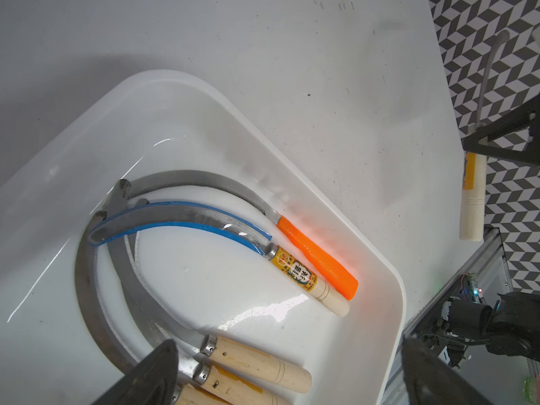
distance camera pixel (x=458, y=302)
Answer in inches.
15.8 in
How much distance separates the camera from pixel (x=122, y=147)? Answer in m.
0.193 m
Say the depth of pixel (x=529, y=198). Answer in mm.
494 mm
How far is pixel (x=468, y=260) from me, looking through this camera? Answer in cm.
48.5 cm
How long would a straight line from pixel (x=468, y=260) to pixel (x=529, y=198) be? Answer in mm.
195 mm
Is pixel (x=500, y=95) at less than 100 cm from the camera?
yes
